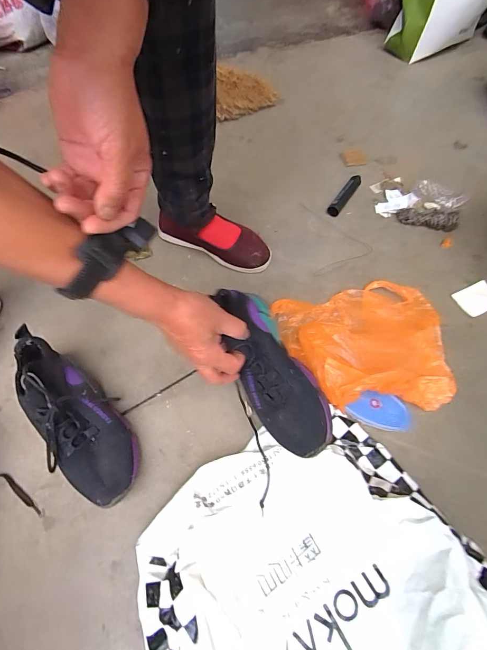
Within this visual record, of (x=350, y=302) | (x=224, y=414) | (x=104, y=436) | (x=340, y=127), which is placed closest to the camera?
(x=104, y=436)

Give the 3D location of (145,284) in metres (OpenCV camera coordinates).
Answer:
(-0.090, -0.037, 0.301)

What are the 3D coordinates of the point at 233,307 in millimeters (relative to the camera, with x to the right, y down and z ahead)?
(-12, -21, 410)

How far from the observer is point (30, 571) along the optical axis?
1.299ft

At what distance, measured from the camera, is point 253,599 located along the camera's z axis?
368 mm

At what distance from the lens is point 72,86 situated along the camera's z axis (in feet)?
0.732

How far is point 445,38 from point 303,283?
0.997 m

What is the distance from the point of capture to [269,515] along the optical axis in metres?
0.414

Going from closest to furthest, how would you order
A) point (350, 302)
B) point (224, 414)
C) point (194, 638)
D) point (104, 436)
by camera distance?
point (194, 638) → point (104, 436) → point (224, 414) → point (350, 302)

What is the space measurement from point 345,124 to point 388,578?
0.966 meters

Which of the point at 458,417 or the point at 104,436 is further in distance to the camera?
the point at 458,417

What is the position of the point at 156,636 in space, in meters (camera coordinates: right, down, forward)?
(-0.094, 0.333, 0.349)

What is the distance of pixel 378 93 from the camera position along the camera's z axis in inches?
38.94

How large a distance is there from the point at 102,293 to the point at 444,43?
134.5 cm

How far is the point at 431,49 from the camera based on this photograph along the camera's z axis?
100.0 centimetres

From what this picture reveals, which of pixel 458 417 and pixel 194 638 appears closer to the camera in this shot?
pixel 194 638

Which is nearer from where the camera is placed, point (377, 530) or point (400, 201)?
point (377, 530)

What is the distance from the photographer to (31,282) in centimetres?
59.9

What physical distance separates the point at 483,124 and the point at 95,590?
49.74 inches

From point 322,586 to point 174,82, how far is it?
603 mm

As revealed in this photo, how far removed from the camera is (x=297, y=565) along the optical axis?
0.387 meters

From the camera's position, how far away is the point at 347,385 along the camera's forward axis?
1.440 feet

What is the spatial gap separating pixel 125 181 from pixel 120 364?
1.145ft
